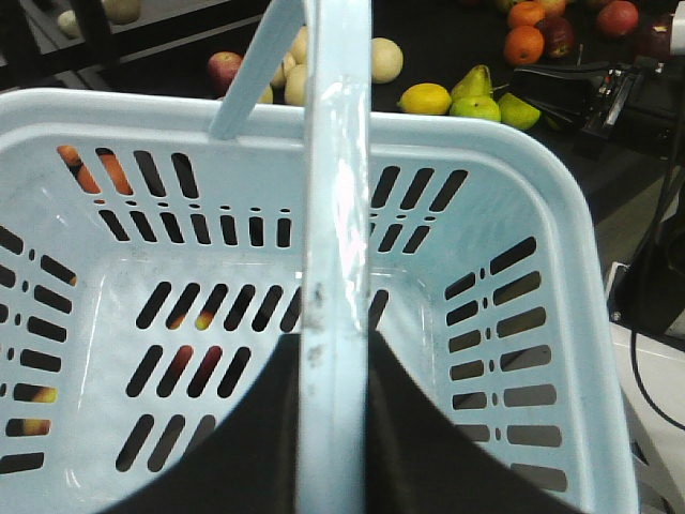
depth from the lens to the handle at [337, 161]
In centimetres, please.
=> It's 10.1 centimetres away.
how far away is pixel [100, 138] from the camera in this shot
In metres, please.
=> It's about 0.236 metres away.
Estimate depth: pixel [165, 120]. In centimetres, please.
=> I'd say 23.1 centimetres.
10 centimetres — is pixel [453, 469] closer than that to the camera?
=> Yes.
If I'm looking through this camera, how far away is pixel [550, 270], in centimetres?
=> Approximately 23.1 centimetres.
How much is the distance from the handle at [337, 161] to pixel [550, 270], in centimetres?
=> 16.3 centimetres or so.
